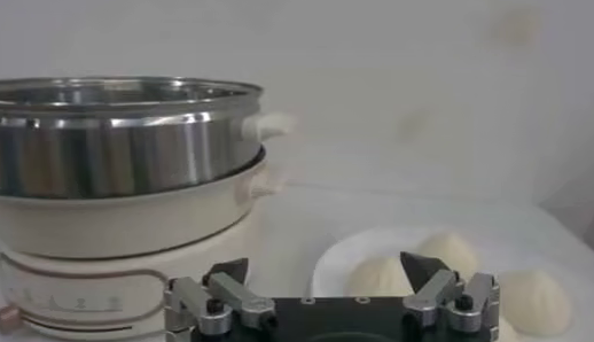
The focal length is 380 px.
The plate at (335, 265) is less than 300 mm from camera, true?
no
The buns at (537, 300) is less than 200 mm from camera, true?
no
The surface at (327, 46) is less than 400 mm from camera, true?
no
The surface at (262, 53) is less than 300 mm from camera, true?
no
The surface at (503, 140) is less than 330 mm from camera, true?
no
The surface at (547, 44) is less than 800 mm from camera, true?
yes
